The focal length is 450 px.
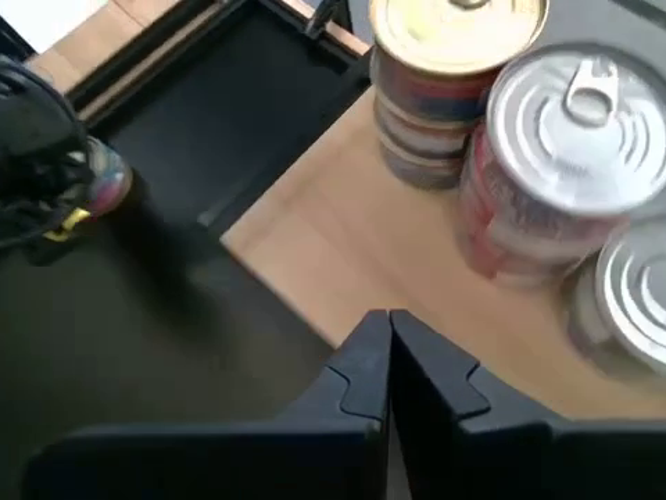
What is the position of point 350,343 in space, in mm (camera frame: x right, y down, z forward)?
(3, 17, 84)

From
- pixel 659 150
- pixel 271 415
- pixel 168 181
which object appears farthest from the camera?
pixel 168 181

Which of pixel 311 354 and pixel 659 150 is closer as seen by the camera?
pixel 659 150

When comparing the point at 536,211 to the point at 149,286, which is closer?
the point at 536,211

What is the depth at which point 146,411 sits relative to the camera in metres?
0.453

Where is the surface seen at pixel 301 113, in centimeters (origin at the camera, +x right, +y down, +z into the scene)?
(-3.8, -16.8, 55.4)

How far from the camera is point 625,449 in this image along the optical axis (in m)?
0.033

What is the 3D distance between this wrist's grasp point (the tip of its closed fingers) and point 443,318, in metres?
0.202

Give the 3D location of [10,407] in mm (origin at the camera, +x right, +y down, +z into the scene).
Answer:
(-338, 165, 476)

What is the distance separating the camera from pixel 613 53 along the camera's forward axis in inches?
7.54

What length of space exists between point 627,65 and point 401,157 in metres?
0.132

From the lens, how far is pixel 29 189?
0.379 metres

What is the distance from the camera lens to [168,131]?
57.5cm

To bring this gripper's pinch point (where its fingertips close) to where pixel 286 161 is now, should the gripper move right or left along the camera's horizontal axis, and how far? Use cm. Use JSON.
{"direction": "left", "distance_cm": 5.0}

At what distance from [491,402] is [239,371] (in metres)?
0.421

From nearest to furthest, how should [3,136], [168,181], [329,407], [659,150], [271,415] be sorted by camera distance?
[329,407]
[659,150]
[3,136]
[271,415]
[168,181]

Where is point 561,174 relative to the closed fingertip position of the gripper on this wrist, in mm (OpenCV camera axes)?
(81, -50, 75)

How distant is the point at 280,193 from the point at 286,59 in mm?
322

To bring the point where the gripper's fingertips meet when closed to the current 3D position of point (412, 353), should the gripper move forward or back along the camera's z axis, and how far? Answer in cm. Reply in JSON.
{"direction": "back", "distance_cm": 2.9}

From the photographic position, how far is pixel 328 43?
56.4 centimetres

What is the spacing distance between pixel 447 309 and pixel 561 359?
0.077 m

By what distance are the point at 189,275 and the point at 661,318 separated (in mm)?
428

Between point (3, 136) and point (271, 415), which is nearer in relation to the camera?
point (3, 136)

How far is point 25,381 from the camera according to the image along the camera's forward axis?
484mm

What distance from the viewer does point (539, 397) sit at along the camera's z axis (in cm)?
27.5

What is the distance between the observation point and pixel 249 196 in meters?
0.343

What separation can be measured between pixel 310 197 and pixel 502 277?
0.149 meters
